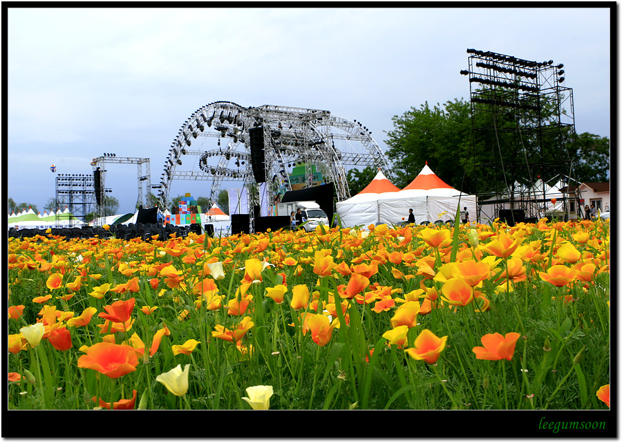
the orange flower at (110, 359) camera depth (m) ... 0.758
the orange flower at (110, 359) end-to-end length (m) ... 0.065
